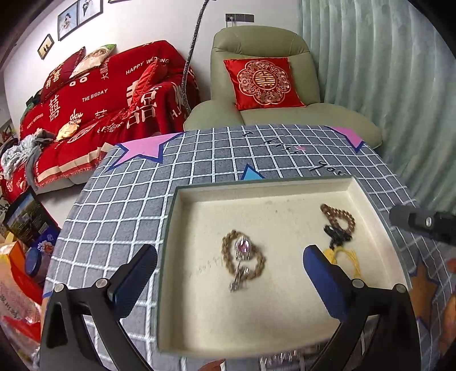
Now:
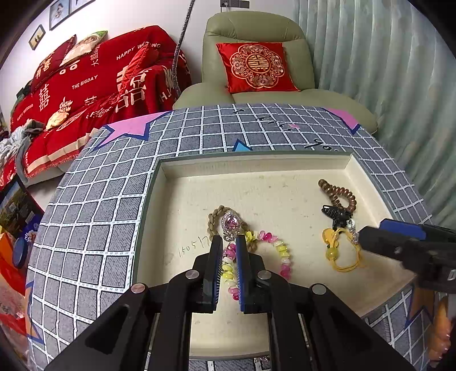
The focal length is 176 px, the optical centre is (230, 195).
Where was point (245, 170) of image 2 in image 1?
[254, 196]
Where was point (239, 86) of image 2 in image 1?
[247, 103]
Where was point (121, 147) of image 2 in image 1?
[137, 169]
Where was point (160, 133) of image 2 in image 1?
[174, 157]
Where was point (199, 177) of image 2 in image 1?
[213, 202]
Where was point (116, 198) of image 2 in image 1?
[135, 220]
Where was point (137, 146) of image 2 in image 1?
[152, 168]
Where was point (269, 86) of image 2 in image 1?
[276, 103]
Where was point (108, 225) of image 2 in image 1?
[129, 245]
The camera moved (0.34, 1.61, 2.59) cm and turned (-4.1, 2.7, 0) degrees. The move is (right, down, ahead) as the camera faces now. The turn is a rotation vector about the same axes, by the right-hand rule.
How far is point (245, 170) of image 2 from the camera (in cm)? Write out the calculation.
Same point in image 1: (254, 196)
Lens distortion: small
With the camera's turn undone = (254, 196) rotated by (4.1, -2.7, 0) degrees = (246, 183)
Disparity in y = 183 - 170 = 13 px
Pixels from centre = 183 - 195 = -12 px
Depth = (focal length * move down - pixels from centre * move ahead) / disparity = (176 * 1.61 - (-12) * 2.59) / 13 = (283.36 - (-31.08)) / 13 = 314.44 / 13 = 24.2 cm
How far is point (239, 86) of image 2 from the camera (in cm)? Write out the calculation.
Same point in image 1: (247, 103)
Lens distortion: too large to triangulate
Depth by eye ≈ 81.2 cm
